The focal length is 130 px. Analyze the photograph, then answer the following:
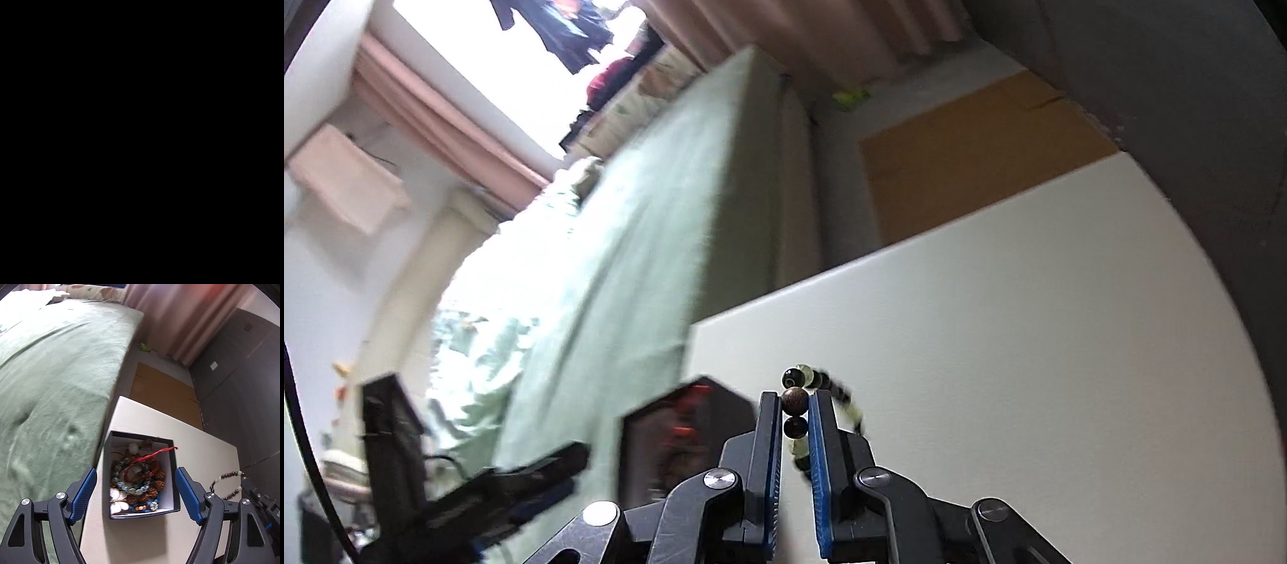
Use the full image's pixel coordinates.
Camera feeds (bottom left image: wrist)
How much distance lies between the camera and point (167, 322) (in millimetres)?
1078

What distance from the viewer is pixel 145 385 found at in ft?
3.483

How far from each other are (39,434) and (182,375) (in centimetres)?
152.5

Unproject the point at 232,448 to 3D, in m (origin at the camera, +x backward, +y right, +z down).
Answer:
(-0.379, 0.326, 0.081)

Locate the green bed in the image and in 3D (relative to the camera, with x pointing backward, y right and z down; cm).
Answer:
[37,381], at (-22.8, -23.4, -10.5)

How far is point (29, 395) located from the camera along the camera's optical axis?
0.668 ft

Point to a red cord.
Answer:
(151,456)

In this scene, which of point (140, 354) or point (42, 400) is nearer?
point (42, 400)

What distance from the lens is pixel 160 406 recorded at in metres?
0.997

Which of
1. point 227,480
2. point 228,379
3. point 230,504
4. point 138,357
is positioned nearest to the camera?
point 230,504

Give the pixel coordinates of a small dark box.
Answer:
[171,478]

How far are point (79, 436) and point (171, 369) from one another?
142.5 centimetres

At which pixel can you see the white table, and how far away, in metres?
(199, 447), 0.316 metres

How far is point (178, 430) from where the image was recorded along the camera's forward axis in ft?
1.035

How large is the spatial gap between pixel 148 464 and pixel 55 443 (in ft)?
0.526

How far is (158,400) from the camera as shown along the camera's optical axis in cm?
102.4

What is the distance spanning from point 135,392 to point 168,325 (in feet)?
2.953

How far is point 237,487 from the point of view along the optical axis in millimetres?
301

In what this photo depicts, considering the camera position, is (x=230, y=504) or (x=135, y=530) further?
(x=135, y=530)

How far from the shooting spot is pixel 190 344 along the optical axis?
1.267 metres

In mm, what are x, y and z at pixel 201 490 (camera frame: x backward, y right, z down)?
(-79, 45, 47)
